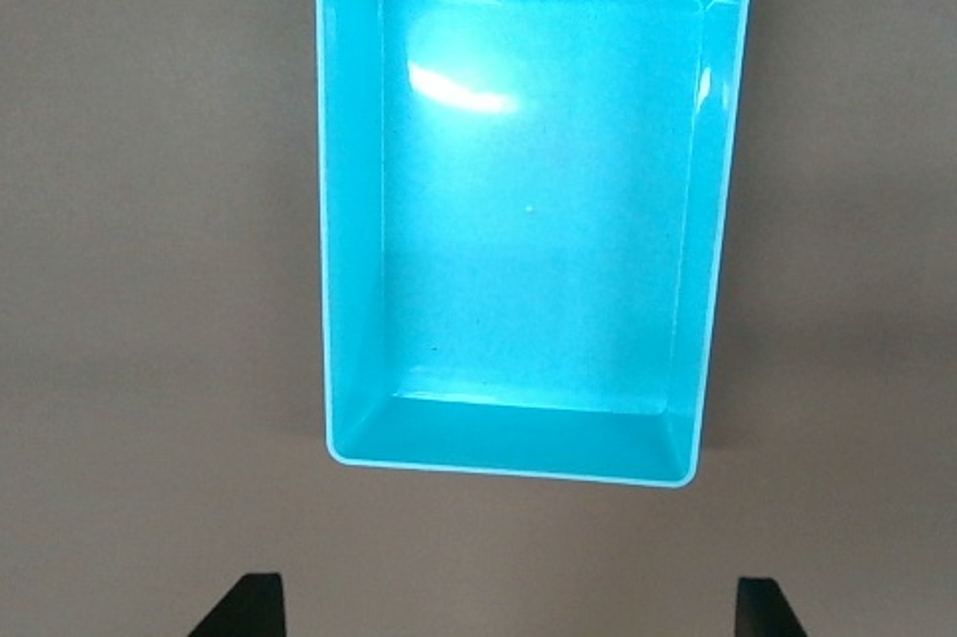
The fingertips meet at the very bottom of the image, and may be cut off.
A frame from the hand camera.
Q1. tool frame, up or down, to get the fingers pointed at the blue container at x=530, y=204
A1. up

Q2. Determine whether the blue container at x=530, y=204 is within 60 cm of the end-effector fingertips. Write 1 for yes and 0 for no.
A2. 1

